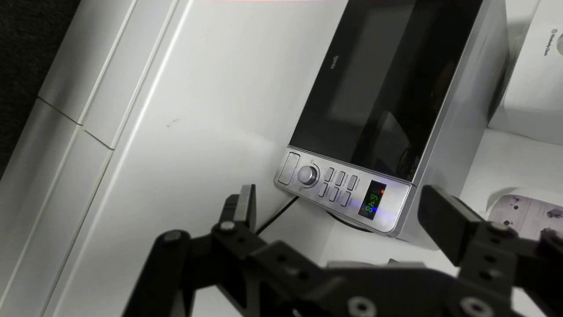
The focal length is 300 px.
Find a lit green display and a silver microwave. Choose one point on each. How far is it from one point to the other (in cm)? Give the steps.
Lit green display: at (373, 200), depth ≈ 43.7 cm
Silver microwave: at (457, 115), depth ≈ 46.9 cm
Difference in the image plane ≈ 19.1 cm
Depth difference = 46.9 - 43.7 = 3.2 cm
Total distance = √(difference in the image plane² + depth difference²) = √(19.1² + 3.2²) = 19.4 cm
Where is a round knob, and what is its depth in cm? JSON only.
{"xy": [306, 175], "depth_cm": 51.2}
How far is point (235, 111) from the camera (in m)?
0.48
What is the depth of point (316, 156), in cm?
52.4
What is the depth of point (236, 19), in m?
0.45
